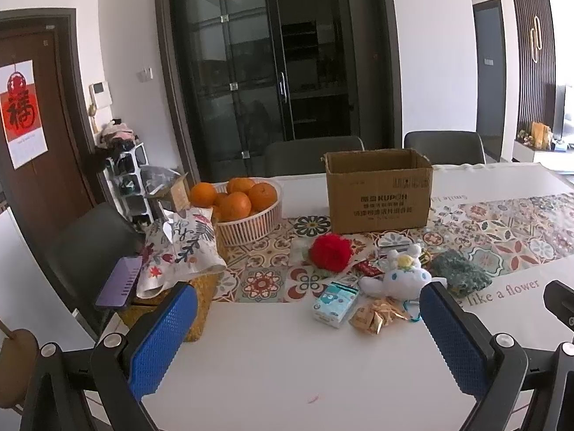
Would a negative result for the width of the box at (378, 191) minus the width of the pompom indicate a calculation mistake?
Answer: Yes
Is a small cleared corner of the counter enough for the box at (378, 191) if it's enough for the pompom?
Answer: No
